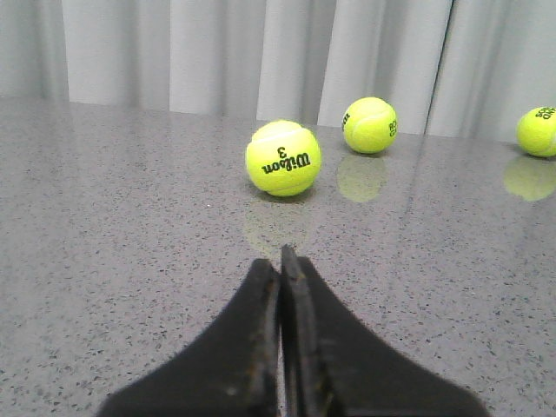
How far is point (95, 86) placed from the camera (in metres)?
0.691

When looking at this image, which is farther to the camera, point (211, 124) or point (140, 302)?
point (211, 124)

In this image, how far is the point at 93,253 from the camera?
30.3cm

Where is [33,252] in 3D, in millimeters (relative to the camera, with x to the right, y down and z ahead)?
(-172, 44, 301)

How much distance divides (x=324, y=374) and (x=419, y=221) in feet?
1.093

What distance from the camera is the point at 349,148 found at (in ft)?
1.883

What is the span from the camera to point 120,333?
0.231 m

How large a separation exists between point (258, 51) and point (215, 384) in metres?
0.627

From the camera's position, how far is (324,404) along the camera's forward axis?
64 mm

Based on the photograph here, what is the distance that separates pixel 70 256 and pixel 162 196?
11.5 cm

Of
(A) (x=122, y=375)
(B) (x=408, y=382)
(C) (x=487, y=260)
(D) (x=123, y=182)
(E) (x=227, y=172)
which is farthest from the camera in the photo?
(E) (x=227, y=172)

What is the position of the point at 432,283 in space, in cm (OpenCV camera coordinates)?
(10.4, 6.4, 29.0)

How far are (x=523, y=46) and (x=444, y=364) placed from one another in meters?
0.564

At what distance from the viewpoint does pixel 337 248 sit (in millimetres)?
329

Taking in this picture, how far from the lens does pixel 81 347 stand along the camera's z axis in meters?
0.220

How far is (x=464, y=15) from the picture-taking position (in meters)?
0.588

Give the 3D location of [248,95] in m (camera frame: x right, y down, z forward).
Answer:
(-0.049, -0.149, 0.675)

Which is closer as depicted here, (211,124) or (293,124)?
(293,124)

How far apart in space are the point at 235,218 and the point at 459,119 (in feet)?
1.449

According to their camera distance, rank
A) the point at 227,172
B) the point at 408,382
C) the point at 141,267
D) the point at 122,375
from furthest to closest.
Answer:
1. the point at 227,172
2. the point at 141,267
3. the point at 122,375
4. the point at 408,382

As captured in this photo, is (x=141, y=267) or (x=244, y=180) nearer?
(x=141, y=267)

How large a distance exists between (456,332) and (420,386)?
0.680 feet

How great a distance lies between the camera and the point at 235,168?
480 mm
